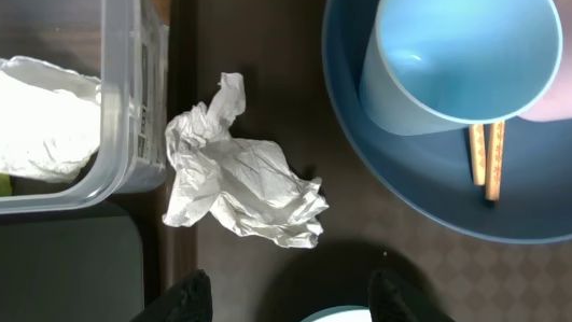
* **estimated depth of the spot at pixel (111, 77) (cm):** 12.9
* **nearer the camera, the crumpled white tissue at (241, 190) or the spot at pixel (207, 46):** crumpled white tissue at (241, 190)
* **distance between the spot at pixel (111, 77) and the crumpled white tissue at (241, 190) (cm):** 8.7
* **range to the spot at pixel (487, 285) (cm):** 21.5
